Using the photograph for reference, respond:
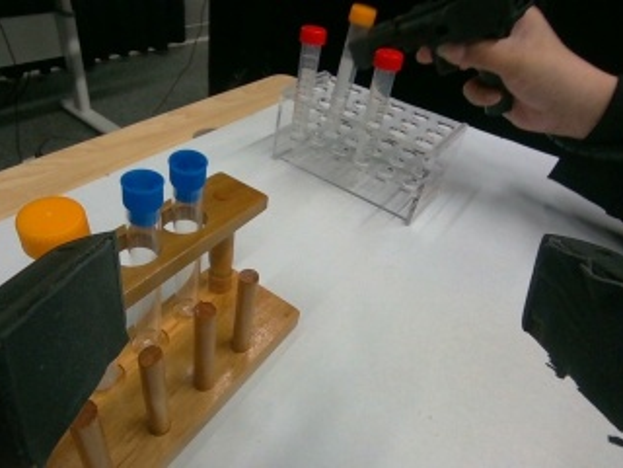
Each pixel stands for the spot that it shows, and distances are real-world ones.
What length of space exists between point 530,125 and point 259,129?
26.8cm

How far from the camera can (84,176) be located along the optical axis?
39.1 centimetres

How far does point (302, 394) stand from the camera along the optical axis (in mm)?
236

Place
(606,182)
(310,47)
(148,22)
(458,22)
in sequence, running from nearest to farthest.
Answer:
(458,22) → (310,47) → (606,182) → (148,22)

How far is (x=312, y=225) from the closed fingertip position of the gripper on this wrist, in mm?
243

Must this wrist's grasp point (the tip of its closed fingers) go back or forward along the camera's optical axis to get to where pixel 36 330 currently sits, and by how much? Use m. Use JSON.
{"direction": "back", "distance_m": 0.056}

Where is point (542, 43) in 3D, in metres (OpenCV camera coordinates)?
(0.178, -0.147, 0.337)

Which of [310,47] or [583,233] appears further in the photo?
[583,233]

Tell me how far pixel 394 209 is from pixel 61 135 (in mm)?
1593

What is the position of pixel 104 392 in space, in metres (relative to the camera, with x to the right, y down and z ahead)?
(-0.102, 0.078, 0.200)

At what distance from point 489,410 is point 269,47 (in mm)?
1475

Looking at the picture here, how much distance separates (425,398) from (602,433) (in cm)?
10.1

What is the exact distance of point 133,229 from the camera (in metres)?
0.169

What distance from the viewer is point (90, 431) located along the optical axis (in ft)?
0.460

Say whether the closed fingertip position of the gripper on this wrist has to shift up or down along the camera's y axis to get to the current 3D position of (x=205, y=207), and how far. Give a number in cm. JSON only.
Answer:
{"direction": "up", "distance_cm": 2.1}

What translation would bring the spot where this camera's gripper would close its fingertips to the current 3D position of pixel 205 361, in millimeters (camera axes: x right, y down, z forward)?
(-52, 52, 82)

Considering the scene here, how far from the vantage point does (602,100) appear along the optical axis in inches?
13.60

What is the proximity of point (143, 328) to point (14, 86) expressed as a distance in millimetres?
2102

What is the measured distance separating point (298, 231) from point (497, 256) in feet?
0.551

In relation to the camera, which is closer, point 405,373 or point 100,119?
point 405,373

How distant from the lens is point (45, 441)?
61mm

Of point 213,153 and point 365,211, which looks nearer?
point 365,211

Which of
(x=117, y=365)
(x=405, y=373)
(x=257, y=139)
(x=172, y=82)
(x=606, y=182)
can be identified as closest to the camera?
(x=117, y=365)

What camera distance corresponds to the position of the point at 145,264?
0.177m

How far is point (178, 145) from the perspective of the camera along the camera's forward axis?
18.23 inches

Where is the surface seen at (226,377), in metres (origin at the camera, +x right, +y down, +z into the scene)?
(-0.045, 0.075, 0.219)

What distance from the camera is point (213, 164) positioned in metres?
0.405
